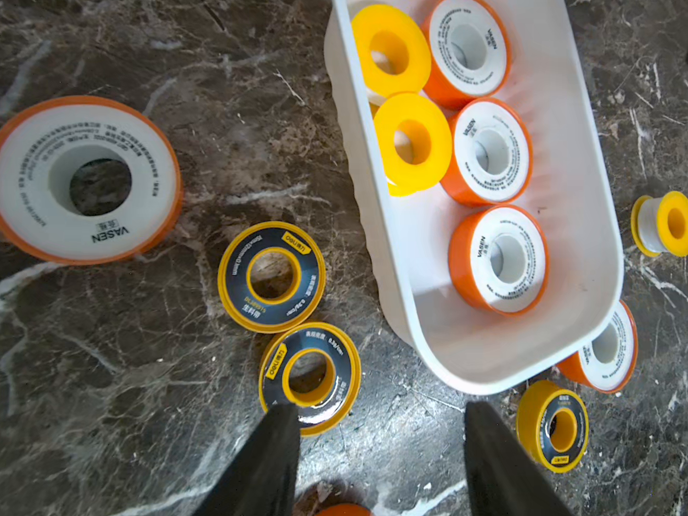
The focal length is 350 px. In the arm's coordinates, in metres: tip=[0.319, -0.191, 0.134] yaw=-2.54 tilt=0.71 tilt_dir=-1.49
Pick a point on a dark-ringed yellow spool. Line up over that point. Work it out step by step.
Dark-ringed yellow spool: at (311, 376)
Spot straight below the gripper: (301, 344)
Error right in the image ≈ 0.010 m
Error up in the image ≈ -0.020 m
Image right, in the arm's axes = (cos(yaw), sin(yaw)) = (cos(-2.54), sin(-2.54)) = (-0.824, -0.566)
Image up, in the arm's axes = (-sin(yaw), cos(yaw)) = (0.566, -0.824)
Move = error right × image right + error up × image up = 0.010 × (-0.824, -0.566) + (-0.020) × (0.566, -0.824) = (-0.020, 0.011) m
New position = tip + move = (0.319, -0.191) + (-0.020, 0.011) = (0.299, -0.180) m
Length of the move = √((-0.020)² + 0.011²) = 0.023 m
Already lined up (within 0.02 m)? 0.023 ≥ 0.02, so no
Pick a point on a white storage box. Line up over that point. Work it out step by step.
White storage box: at (583, 135)
Spot straight below the gripper: (301, 344)
Error right in the image ≈ 0.169 m
Error up in the image ≈ 0.118 m
Image right, in the arm's axes = (cos(yaw), sin(yaw)) = (cos(-2.54), sin(-2.54)) = (-0.824, -0.566)
Image up, in the arm's axes = (-sin(yaw), cos(yaw)) = (0.566, -0.824)
Move = error right × image right + error up × image up = 0.169 × (-0.824, -0.566) + 0.118 × (0.566, -0.824) = (-0.072, -0.193) m
New position = tip + move = (0.319, -0.191) + (-0.072, -0.193) = (0.247, -0.384) m
Length of the move = √((-0.072)² + (-0.193)²) = 0.206 m
Already lined up (within 0.02 m)? 0.206 ≥ 0.02, so no
